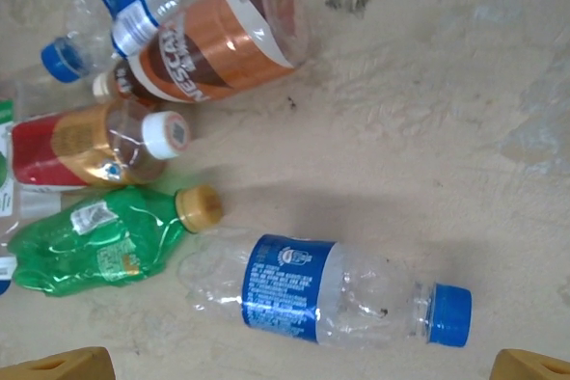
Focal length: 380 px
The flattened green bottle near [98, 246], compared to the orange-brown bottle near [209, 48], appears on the left side in the image.
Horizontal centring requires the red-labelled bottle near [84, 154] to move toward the right.
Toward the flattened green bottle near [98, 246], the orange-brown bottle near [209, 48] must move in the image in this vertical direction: down.
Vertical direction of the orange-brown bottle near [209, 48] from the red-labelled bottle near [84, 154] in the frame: up
